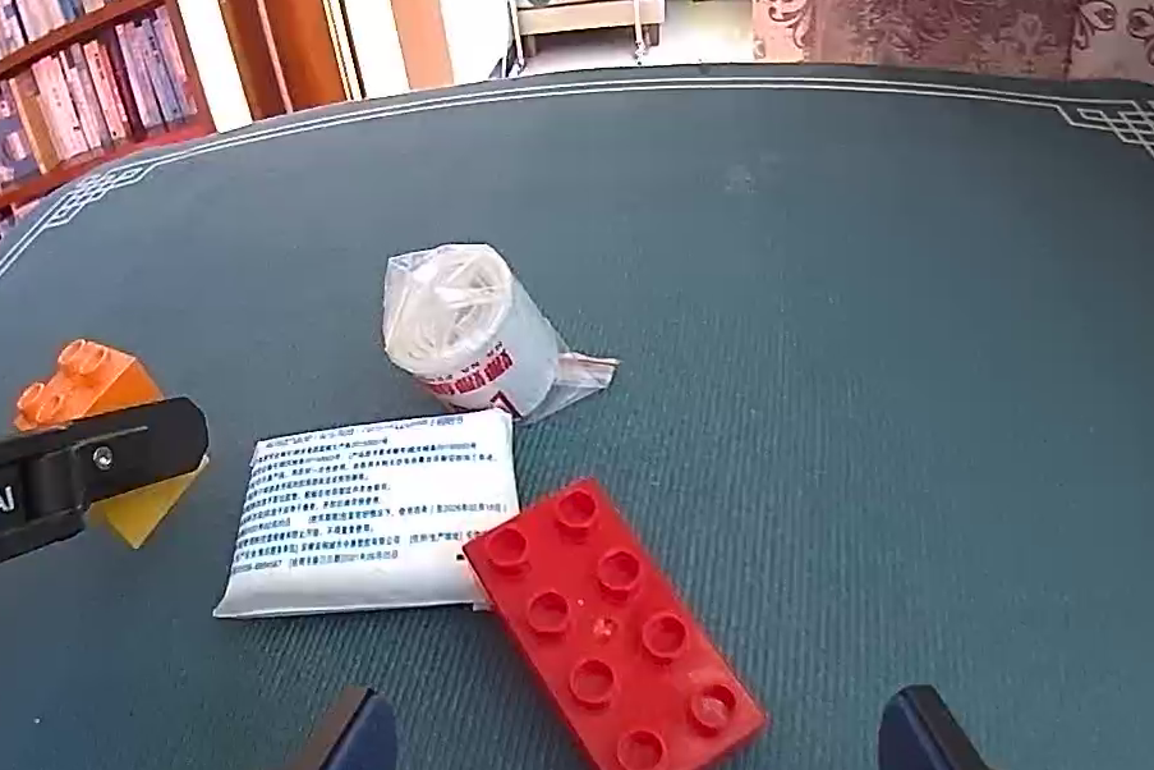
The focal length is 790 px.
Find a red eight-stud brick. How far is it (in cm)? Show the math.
Location: (620, 663)
Endpoints: (542, 687), (678, 595)
Apparent size = √((678 - 542)² + (687 - 595)²) = 164 px
True size ≈ 3.2 cm
Depth = focal length × true size / apparent size = 790 × 3.2 / 164 = 15.4 cm
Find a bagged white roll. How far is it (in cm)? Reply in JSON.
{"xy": [467, 337], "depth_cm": 18.9}
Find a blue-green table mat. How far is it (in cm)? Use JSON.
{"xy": [907, 388], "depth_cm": 21.9}
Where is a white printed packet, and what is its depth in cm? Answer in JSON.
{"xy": [371, 528], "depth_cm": 17.9}
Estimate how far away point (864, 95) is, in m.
0.36
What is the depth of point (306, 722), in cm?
16.7
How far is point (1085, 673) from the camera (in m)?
0.16
